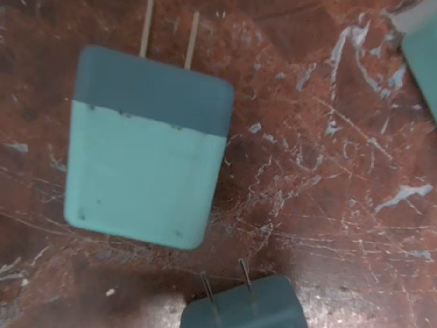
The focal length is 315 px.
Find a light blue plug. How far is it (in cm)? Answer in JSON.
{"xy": [145, 164], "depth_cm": 8.3}
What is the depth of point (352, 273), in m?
0.122
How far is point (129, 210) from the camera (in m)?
0.086
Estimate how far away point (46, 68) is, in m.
0.102
